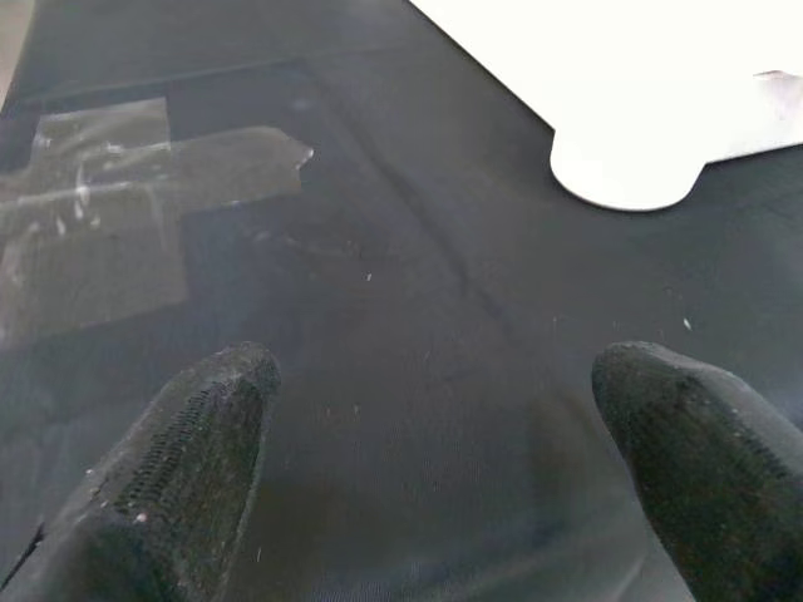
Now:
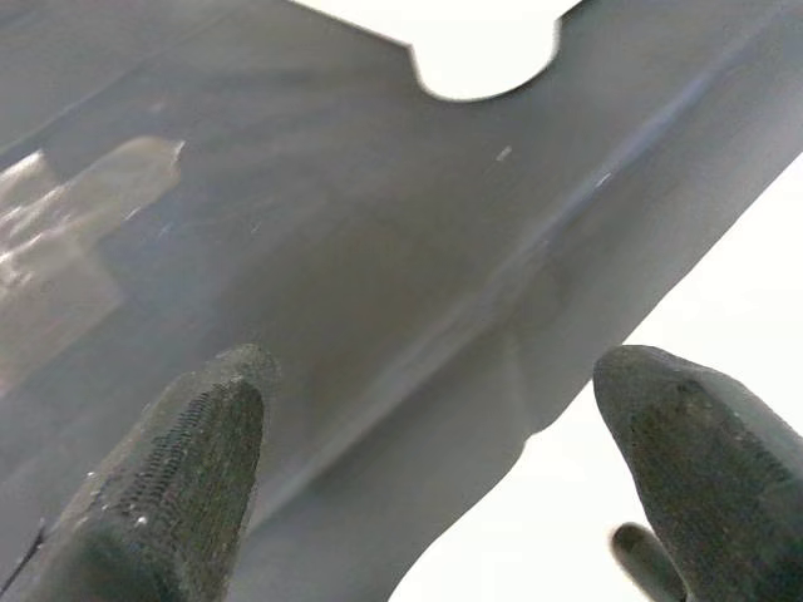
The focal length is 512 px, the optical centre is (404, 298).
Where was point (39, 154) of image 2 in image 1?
[161, 103]
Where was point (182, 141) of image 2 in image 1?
[312, 150]
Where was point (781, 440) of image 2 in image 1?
on the gripper
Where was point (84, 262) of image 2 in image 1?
[161, 234]
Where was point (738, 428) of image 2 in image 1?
on the gripper
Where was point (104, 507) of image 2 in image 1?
on the gripper
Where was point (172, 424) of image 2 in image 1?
on the gripper
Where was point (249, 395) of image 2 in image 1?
on the gripper
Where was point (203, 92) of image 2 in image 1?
[354, 110]
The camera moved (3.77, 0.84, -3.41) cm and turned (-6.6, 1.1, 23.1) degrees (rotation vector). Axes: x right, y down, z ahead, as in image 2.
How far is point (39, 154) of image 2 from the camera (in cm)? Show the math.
Match in image 1: (161, 103)
Lens distortion: small
Without the rotation = (161, 103) rotated by (6.6, -1.1, -23.1) degrees = (67, 153)
Parallax in x = 67 - 39 = 28 px
Pixels from centre = 67 - 404 = -337 px
Depth = (focal length * move right - pixels from centre * move ahead) / parallax = (512 * 3.77 - (-337) * (-3.41)) / 28 = (1930.24 - 1149.17) / 28 = 781.07 / 28 = 27.9 cm
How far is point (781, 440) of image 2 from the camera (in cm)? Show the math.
Match in image 1: it moves with the camera, so can't triangulate
Depth by eye ~ 6.4 cm
